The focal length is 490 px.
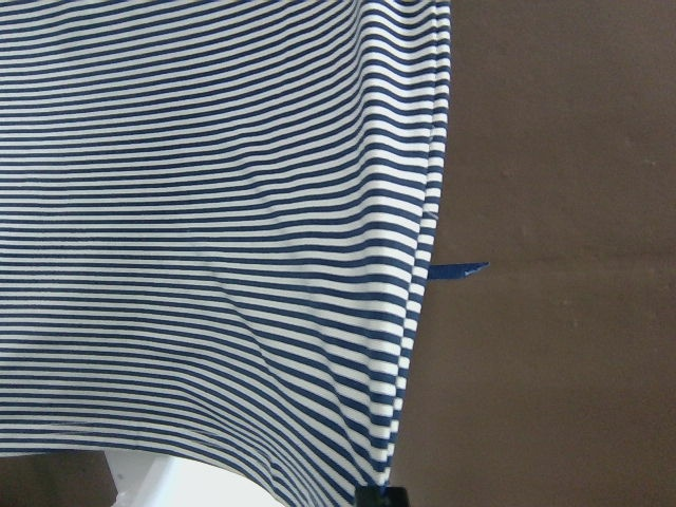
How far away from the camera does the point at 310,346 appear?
0.629ft

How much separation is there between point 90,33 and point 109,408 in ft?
0.659

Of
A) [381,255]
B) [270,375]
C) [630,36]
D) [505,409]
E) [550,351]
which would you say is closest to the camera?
[381,255]

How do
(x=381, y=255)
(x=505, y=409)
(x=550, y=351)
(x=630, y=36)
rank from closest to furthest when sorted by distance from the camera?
(x=381, y=255), (x=630, y=36), (x=550, y=351), (x=505, y=409)

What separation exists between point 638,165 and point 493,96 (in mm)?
86

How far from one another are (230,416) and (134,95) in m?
0.175

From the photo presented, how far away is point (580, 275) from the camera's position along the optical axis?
0.288 metres

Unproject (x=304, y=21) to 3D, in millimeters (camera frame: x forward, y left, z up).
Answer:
(242, 17, 114)

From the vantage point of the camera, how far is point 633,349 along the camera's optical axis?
290 mm

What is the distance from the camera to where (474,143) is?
286 mm

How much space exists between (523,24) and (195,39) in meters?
0.175

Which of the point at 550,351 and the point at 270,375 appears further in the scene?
the point at 550,351

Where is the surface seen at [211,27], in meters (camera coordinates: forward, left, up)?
(0.255, 0.067, 0.117)

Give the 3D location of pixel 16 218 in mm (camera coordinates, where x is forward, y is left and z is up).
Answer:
(264, 175, 18)

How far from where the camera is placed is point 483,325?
12.38 inches

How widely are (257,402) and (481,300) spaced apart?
0.165 m

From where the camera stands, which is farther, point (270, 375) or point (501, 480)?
point (501, 480)

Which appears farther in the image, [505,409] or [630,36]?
[505,409]

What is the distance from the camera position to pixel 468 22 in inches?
10.62

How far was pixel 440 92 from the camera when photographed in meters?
0.213

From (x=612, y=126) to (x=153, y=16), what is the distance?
0.829 ft

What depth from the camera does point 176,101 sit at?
257 millimetres

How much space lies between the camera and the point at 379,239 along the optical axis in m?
0.186
